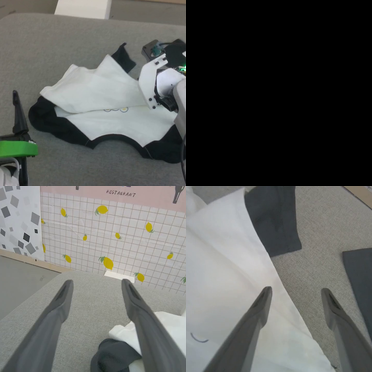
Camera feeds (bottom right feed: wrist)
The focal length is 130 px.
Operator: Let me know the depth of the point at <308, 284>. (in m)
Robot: Roughly 0.158 m.
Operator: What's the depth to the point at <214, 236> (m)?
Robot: Looks like 0.158 m.
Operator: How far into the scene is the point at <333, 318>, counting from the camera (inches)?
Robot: The camera is 3.1 in from the point at <333, 318>.
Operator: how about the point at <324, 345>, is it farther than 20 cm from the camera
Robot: No.
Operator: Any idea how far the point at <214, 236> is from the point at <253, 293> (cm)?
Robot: About 8.2 cm, straight-line.
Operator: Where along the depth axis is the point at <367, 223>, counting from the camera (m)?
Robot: Maybe 0.186 m.
